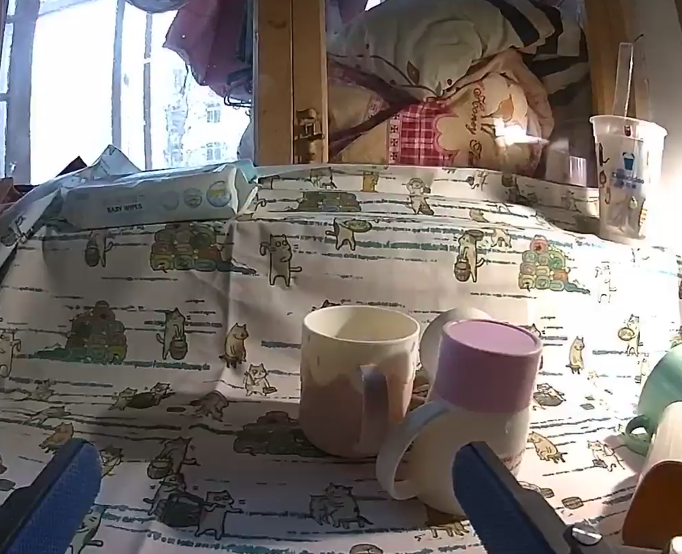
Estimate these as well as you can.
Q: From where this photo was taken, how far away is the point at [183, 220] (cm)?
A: about 40.4cm
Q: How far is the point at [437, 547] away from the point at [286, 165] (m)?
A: about 0.467m
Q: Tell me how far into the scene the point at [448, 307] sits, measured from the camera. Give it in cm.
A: about 43.0cm
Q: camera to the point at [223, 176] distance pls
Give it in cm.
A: about 39.3cm
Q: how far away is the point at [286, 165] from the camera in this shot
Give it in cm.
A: about 53.3cm
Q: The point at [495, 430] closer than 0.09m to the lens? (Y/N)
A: N
